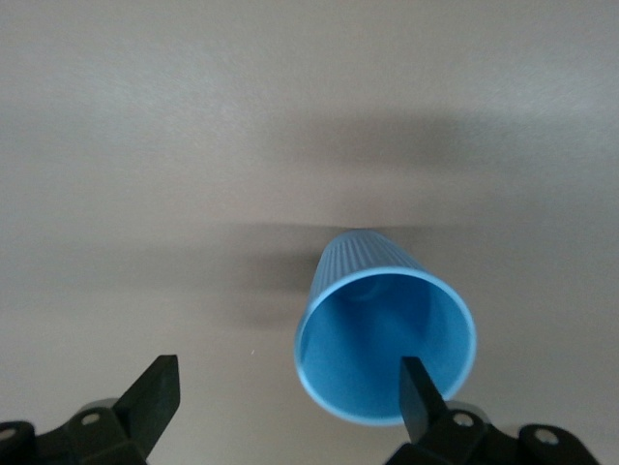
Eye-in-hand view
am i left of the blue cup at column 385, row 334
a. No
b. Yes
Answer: b.
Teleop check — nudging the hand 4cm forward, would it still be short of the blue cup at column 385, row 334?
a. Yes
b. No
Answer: a.
